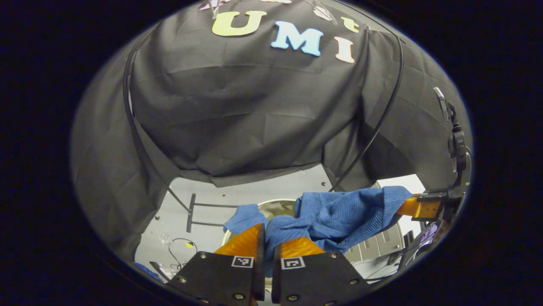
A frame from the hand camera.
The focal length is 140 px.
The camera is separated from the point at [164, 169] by 90.1 cm.
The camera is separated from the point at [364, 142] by 93.4 cm.
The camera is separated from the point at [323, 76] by 64.7 cm.
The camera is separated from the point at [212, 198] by 98.9 cm.
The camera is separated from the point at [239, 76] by 59.1 cm.
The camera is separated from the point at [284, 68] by 59.2 cm.
